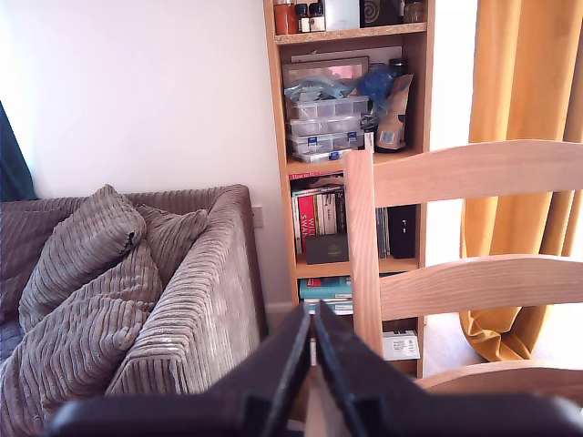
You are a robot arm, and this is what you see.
<question>How big is the depth gap between point (393,391) and point (558,421)?</question>
<answer>The gap is 2.5 cm.</answer>
<question>I'm trying to figure out if point (452,381) or point (353,397) is closer to the camera. Which?</question>
<answer>Pretty sure it's point (353,397).</answer>
<question>what depth is point (305,320) at</question>
<answer>11.5 cm or so.</answer>
